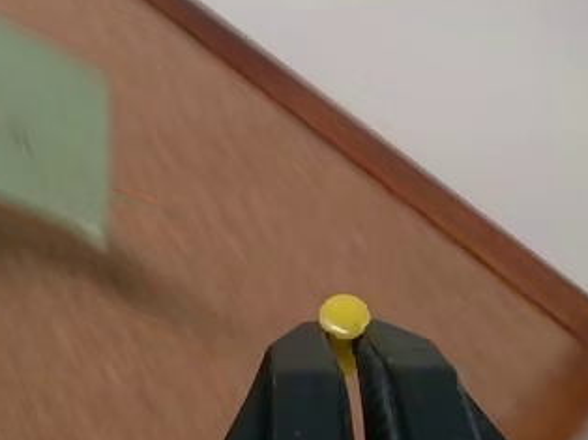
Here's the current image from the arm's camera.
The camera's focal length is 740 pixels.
(1) Determine whether the yellow-headed pushpin seen at column 341, row 321 is positioned farther from the camera than the point at column 276, row 208.
Solution: No
(2) How far off is the point at column 558, row 268 from whoever took this picture, in cm?
Solution: 27.7 centimetres
(3) How far is the point at column 251, row 427 from me, looking through this camera, in cm?
Solution: 7.3 centimetres
(4) Estimate the distance between the camera and the point at column 178, row 132. Use cm.
Solution: 27.1 centimetres
(5) Compared with the point at column 339, row 184, is the point at column 360, row 308 closer to the camera?
Solution: Yes
(6) If you stretched a string from the yellow-headed pushpin seen at column 341, row 321 straight to the point at column 251, row 427, how long would it be, in cm?
Solution: 2.8 centimetres
